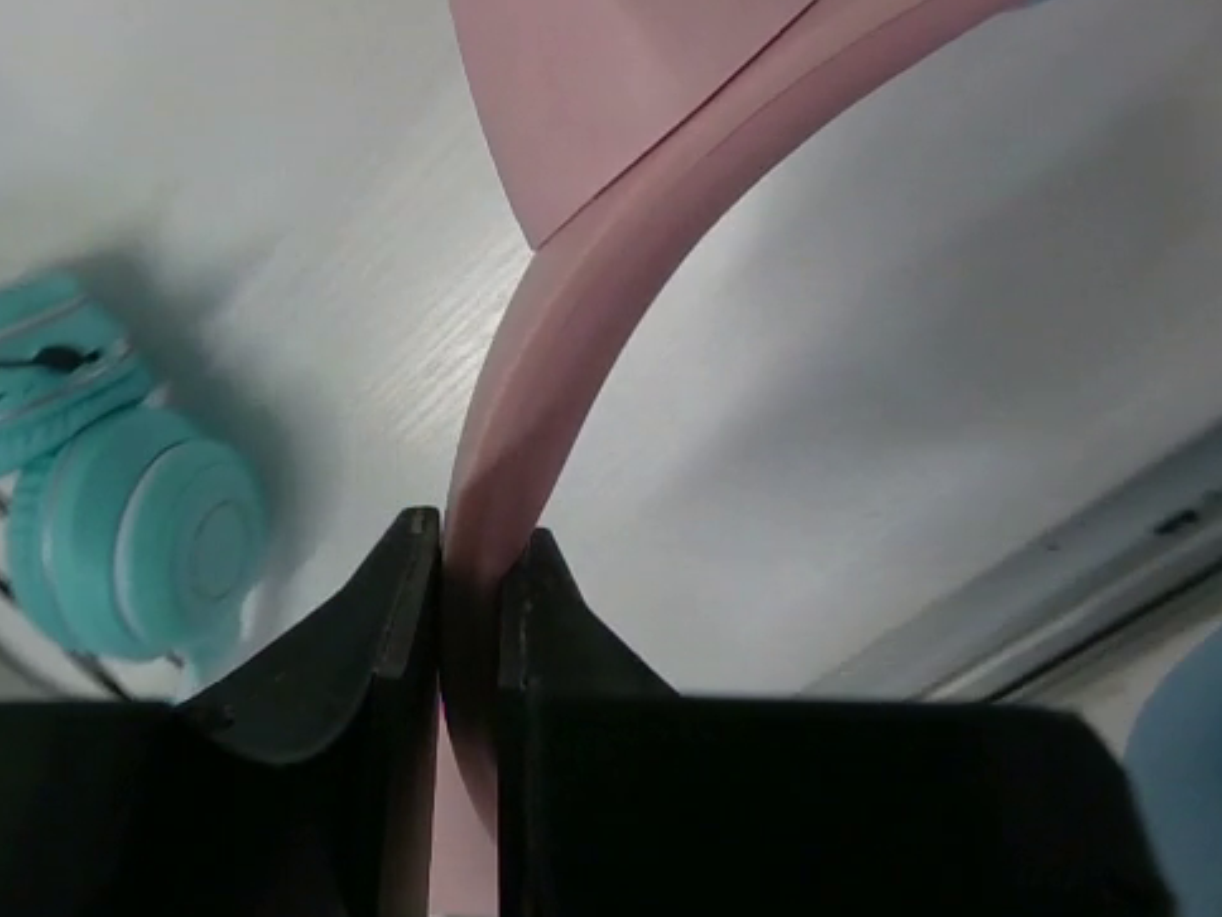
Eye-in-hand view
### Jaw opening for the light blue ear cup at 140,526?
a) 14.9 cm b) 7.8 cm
b

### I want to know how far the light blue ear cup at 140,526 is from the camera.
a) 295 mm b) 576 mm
a

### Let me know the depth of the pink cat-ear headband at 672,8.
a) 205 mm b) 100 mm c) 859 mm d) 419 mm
b

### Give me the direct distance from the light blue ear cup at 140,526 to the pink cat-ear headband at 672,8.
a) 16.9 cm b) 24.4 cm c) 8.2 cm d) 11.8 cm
b

